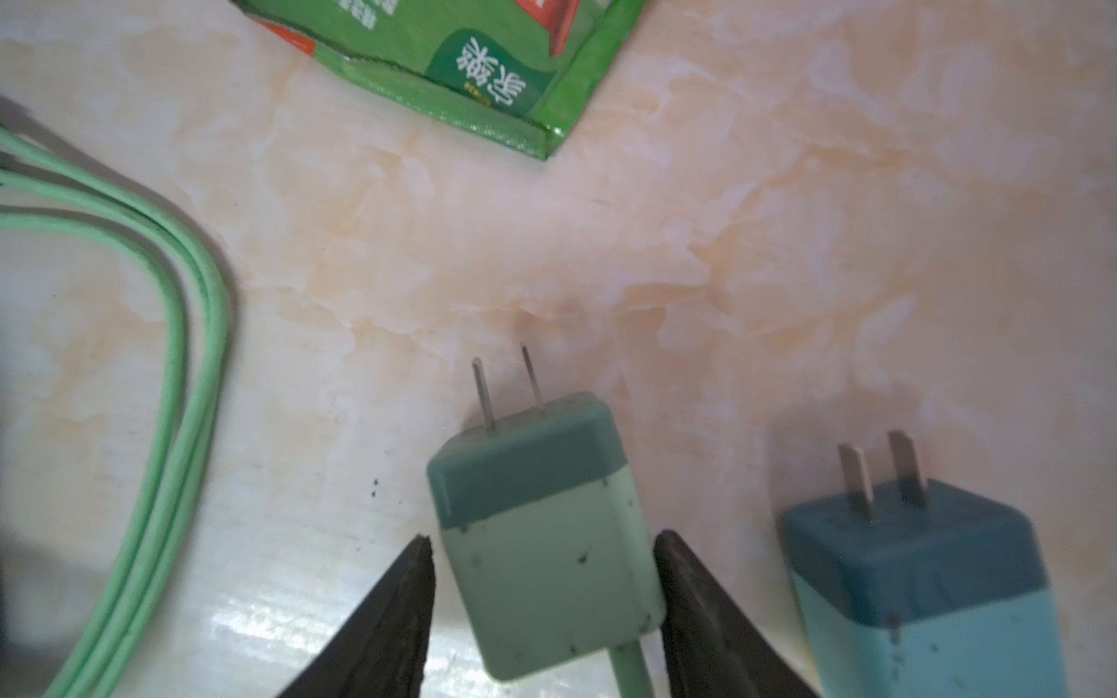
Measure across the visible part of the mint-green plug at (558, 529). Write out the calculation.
Real size: about 4.0 cm
Opposite edges: (449, 561), (639, 506)
Apparent size = sqrt((639 - 449)^2 + (561 - 506)^2) = 198 px
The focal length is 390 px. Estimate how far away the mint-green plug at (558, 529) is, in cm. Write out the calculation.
Depth = focal length * real size / apparent size = 390 * 4.0 / 198 = 7.9 cm
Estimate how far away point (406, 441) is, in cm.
10.5
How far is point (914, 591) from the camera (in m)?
0.079
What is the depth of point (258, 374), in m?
0.105
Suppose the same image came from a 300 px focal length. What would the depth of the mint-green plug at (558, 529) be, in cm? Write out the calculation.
Depth = focal length * real size / apparent size = 300 * 4.0 / 198 = 6.1 cm
